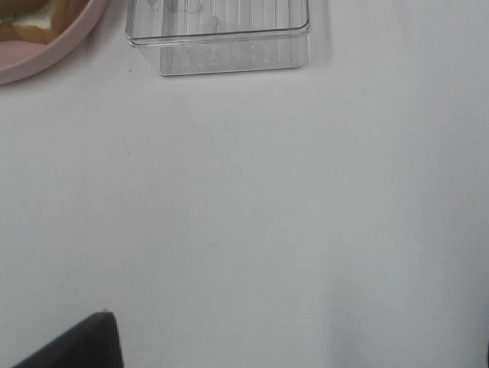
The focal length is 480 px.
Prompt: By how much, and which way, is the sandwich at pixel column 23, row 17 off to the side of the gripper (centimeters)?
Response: 20.9 left

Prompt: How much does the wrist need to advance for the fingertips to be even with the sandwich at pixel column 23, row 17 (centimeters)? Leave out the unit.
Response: 31.6

